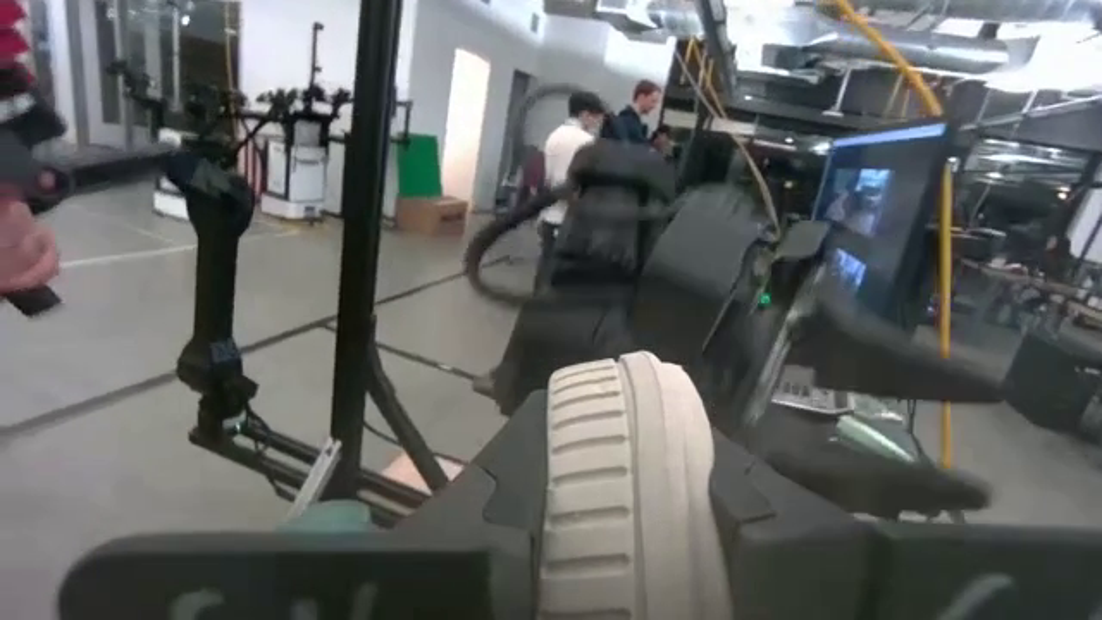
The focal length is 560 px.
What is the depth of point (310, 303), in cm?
376.1
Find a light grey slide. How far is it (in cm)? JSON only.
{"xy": [629, 553], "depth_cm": 6.2}
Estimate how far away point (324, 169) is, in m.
5.83
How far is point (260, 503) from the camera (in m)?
1.93
